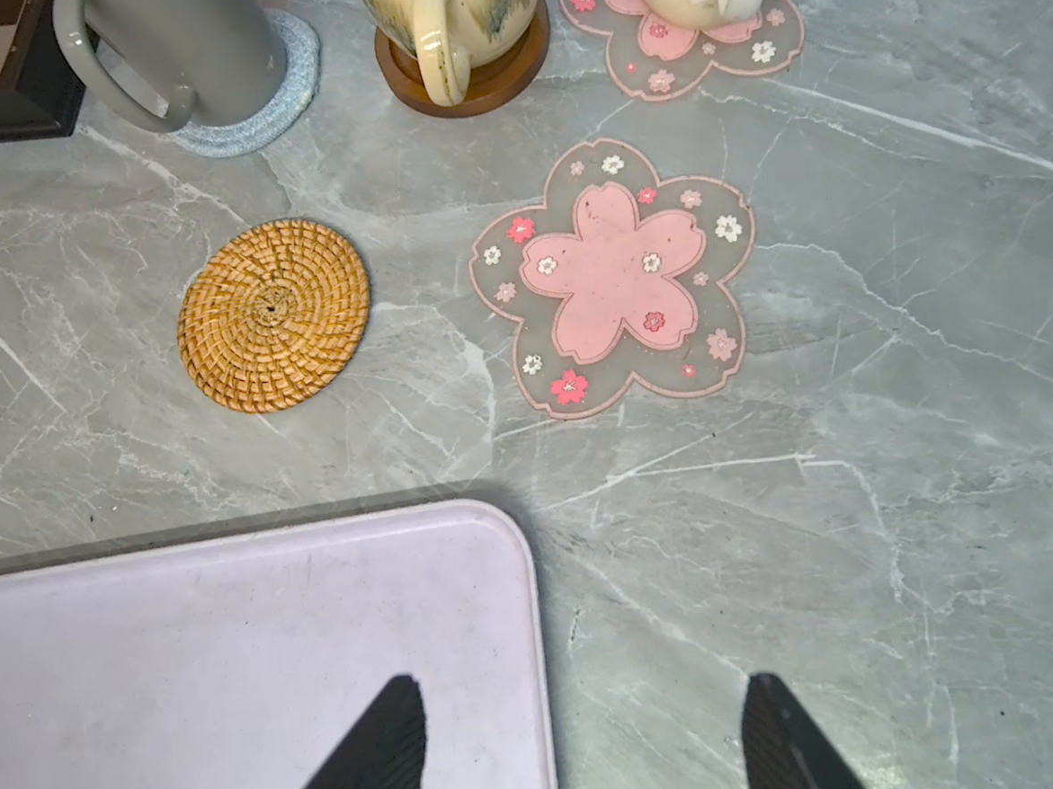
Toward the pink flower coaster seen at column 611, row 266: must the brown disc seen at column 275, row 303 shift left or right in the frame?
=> right
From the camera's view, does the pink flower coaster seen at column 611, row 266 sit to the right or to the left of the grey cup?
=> right
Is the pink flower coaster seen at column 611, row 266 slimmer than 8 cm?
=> no
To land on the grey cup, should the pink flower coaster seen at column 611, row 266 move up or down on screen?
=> up
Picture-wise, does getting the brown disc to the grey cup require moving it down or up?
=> up
